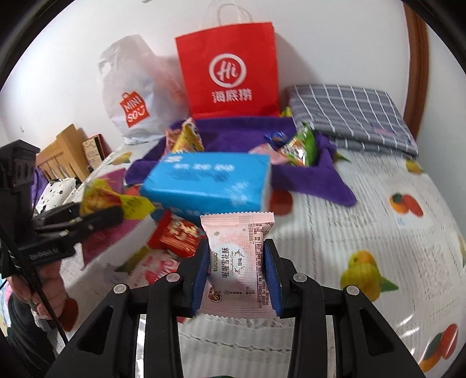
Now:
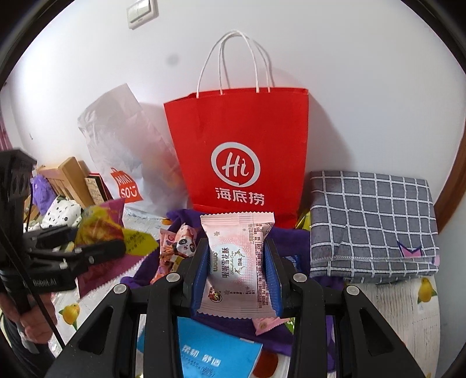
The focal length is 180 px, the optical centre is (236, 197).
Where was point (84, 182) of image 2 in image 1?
[82, 146]
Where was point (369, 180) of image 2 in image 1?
[334, 88]
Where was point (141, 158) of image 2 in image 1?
[152, 78]
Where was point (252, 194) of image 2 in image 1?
[241, 91]
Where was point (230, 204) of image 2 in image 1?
[225, 105]
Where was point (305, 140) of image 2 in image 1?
[274, 47]
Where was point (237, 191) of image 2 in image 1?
[230, 91]
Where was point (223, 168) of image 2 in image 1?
[218, 73]
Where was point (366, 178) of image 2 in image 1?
[331, 88]
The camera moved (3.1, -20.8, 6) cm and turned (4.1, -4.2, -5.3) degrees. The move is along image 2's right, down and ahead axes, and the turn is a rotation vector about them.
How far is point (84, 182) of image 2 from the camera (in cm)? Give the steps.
In image 1: (82, 146)
Lens distortion: too large to triangulate
Depth by eye ≈ 65.8 cm
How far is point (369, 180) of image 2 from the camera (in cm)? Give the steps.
In image 1: (334, 88)
Lens distortion: too large to triangulate
Depth by eye ≈ 31.3 cm
